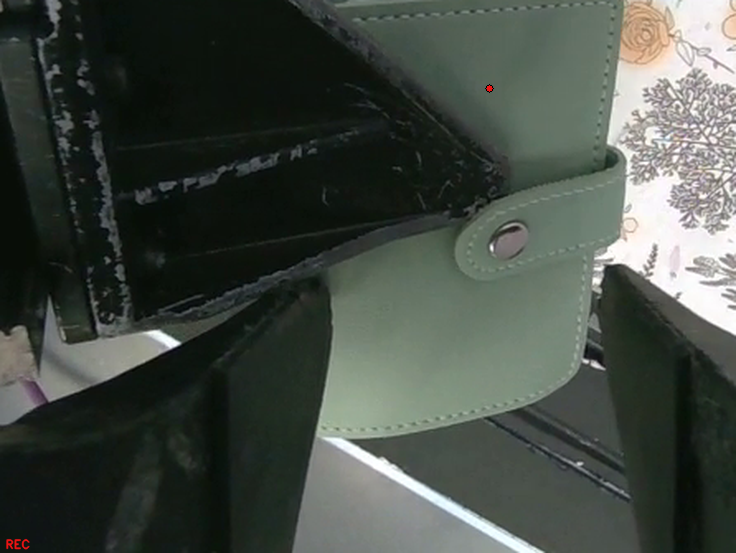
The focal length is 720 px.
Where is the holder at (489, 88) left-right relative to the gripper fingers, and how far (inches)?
Right by 0.2 inches
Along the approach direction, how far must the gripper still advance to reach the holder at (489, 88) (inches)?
Approx. 1.1 inches
